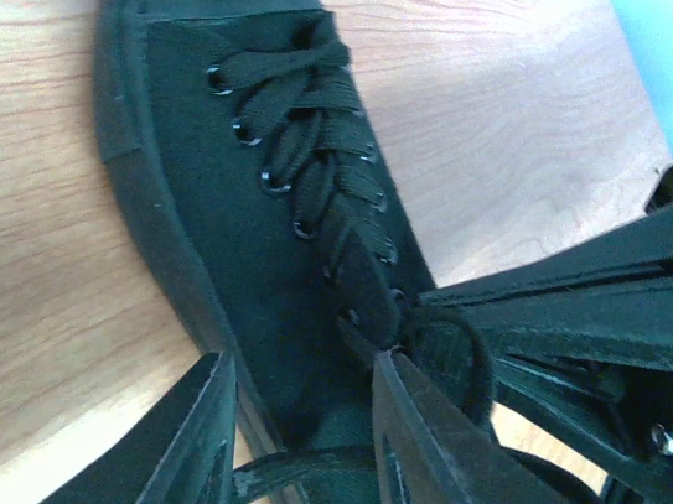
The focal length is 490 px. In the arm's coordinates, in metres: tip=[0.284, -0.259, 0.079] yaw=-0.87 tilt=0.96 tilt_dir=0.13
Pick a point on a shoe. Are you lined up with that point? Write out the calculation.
Shoe: at (253, 185)
Where the gripper would land if it went straight down: (167, 379)
Gap right in the image ≈ 0.006 m
Gap up in the image ≈ 0.054 m
Image right, in the arm's axes = (cos(yaw), sin(yaw)) = (cos(-0.87), sin(-0.87)) = (0.645, -0.764)
Image up, in the arm's axes = (-sin(yaw), cos(yaw)) = (0.764, 0.645)
Move = gap right * image right + gap up * image up = 0.006 * (0.645, -0.764) + 0.054 * (0.764, 0.645) = (0.045, 0.030) m
Goal = tip + move = (0.284, -0.259) + (0.045, 0.030) = (0.329, -0.229) m
Distance to move = sqrt(0.045^2 + 0.030^2) = 0.054 m
Lined up (within 0.02 m)? 0.054 >= 0.02, so no
